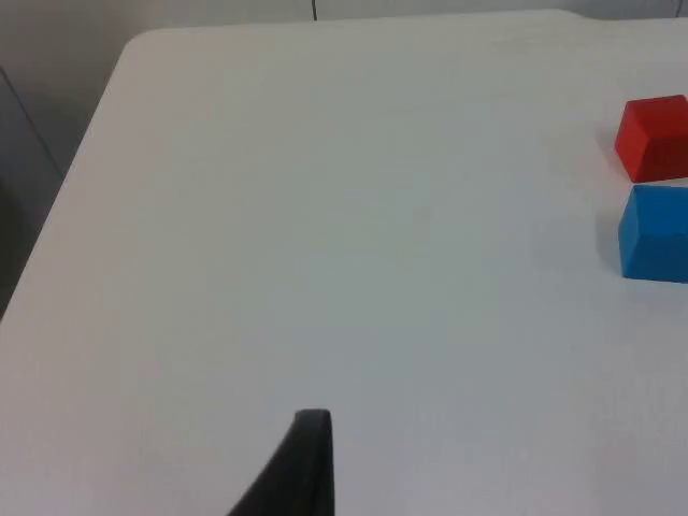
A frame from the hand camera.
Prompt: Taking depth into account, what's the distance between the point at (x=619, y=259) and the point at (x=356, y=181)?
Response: 0.223 m

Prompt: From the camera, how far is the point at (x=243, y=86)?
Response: 0.681 m

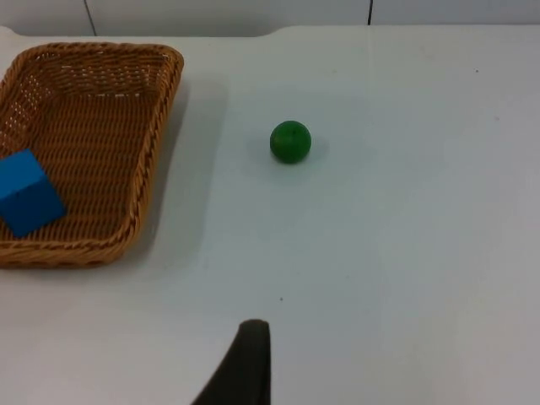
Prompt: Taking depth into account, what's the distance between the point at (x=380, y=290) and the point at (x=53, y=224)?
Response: 0.307 m

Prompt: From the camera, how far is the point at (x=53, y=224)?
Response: 0.488 m

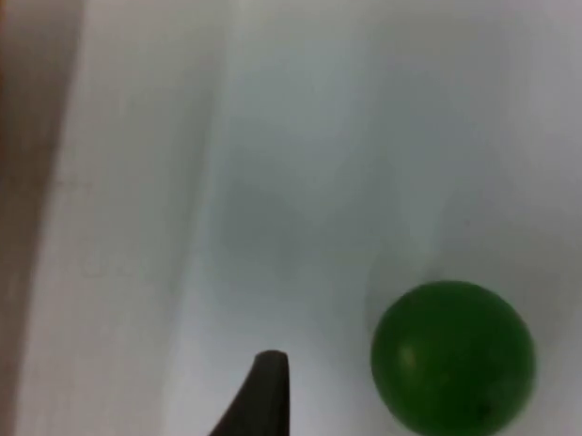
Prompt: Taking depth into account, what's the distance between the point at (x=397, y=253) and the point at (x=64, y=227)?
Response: 0.109 m

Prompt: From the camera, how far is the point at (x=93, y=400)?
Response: 0.183 m

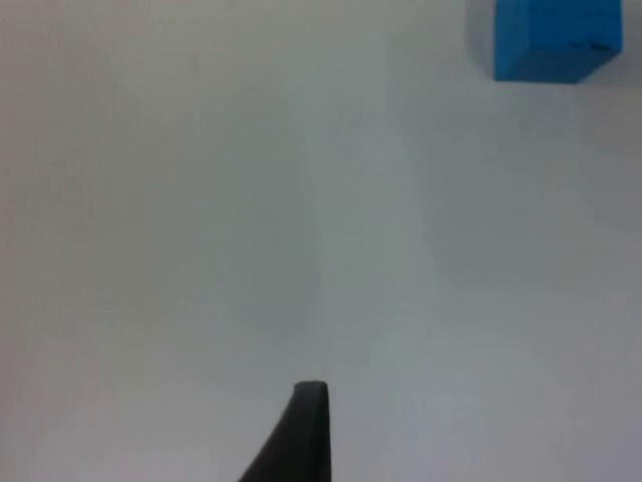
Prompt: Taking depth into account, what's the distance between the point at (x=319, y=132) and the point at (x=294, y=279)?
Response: 0.084 m

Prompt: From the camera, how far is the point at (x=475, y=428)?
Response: 0.332 m

